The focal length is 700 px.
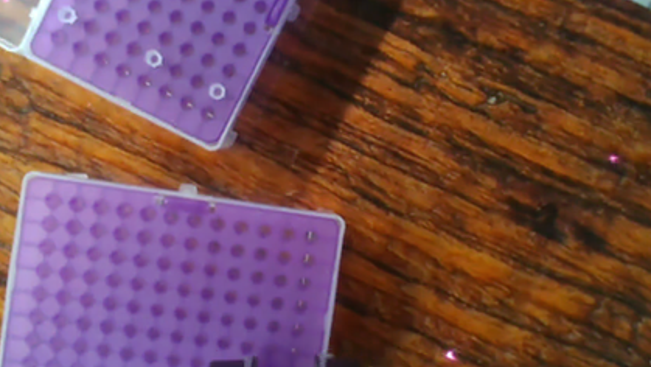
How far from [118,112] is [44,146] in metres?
0.04

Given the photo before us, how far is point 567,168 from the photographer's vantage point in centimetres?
31.2

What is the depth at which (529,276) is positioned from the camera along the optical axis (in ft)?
1.02

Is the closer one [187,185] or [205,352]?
[205,352]

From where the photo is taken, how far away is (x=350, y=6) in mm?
308

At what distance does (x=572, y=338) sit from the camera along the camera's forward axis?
314mm

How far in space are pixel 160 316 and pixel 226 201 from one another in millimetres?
51

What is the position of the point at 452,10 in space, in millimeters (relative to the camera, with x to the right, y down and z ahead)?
(56, -76, 309)

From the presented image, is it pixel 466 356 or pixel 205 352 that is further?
pixel 466 356

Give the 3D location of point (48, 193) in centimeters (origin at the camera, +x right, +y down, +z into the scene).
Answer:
(-10.6, 0.4, 26.7)

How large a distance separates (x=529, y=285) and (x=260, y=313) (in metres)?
0.12

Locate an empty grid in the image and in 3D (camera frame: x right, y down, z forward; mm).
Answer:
[168, 290], at (-61, 41, 270)

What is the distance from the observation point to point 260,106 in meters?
0.31

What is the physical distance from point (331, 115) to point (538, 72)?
0.09 metres

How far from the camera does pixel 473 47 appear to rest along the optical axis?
12.18 inches

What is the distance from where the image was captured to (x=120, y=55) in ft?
0.86

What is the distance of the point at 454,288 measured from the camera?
1.023 feet

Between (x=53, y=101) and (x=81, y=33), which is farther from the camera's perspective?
(x=53, y=101)
